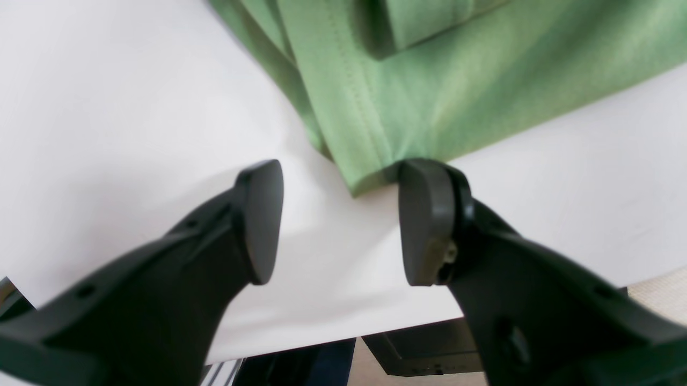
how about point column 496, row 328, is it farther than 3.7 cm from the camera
yes
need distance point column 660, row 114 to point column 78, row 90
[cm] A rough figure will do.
It's about 22 cm.
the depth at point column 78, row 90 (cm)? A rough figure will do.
Close to 13 cm.
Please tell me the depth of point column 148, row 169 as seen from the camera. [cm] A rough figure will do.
About 14 cm from the camera.
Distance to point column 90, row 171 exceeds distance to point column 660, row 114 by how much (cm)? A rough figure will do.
Depth difference is 7 cm.
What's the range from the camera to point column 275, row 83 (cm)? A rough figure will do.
Roughly 11 cm from the viewpoint.
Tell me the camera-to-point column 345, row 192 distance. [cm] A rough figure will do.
I'd estimate 12 cm.
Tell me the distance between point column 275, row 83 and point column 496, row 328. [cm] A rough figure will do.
Close to 10 cm.
